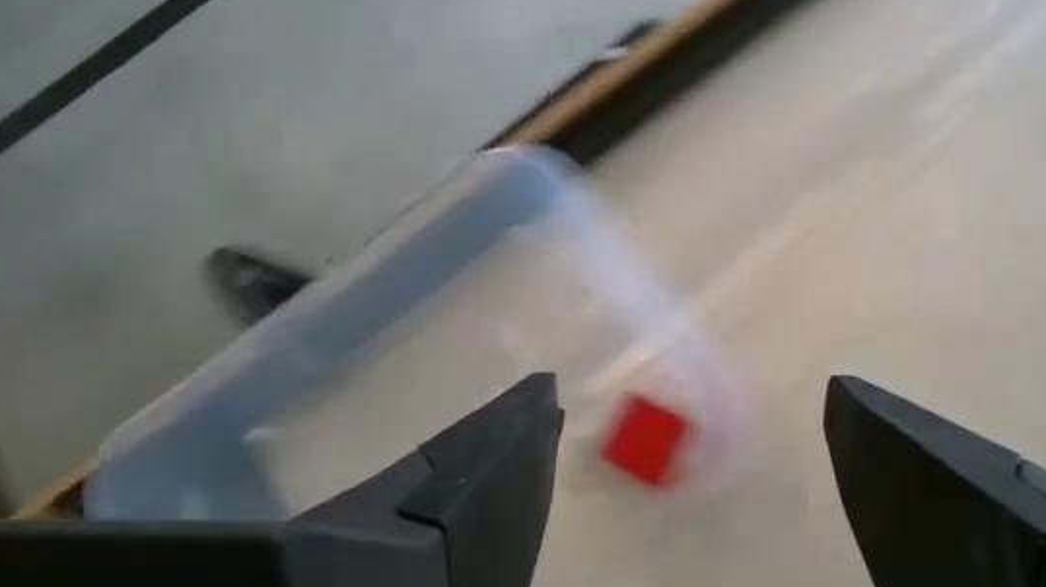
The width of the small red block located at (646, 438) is 3.3 cm.
